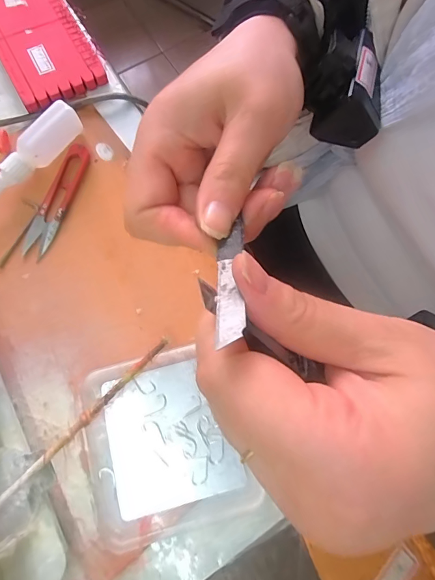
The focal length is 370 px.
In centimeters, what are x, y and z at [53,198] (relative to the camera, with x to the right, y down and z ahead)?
(-13.8, -7.9, 29.4)

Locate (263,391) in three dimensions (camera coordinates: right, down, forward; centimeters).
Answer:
(1.2, 2.6, 11.3)

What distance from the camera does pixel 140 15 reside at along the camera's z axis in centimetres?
108.4

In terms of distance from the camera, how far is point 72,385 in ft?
0.91

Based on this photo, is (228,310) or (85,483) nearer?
(228,310)

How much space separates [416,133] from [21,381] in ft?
0.98

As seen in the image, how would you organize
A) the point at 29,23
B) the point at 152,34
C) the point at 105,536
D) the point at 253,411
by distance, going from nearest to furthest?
the point at 253,411
the point at 105,536
the point at 29,23
the point at 152,34

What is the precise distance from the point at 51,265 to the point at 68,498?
6.28 inches

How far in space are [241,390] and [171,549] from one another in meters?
0.21

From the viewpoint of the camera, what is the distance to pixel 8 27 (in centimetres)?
30.4

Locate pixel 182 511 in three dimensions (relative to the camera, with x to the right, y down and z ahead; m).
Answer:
(-0.025, 0.138, 0.270)

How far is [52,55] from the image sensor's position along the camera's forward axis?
304 mm

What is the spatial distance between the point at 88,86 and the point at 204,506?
0.35 meters

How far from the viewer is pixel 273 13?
17.2 centimetres

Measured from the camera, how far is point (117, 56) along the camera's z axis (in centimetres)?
103.1

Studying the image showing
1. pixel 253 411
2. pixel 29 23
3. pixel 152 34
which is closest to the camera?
pixel 253 411

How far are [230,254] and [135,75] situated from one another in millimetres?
1211

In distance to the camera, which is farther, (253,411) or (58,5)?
(58,5)

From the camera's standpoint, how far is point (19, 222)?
11.65 inches

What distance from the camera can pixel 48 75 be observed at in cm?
30.0

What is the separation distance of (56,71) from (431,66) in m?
0.30

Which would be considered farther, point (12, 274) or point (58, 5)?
point (58, 5)

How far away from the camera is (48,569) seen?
0.805 feet
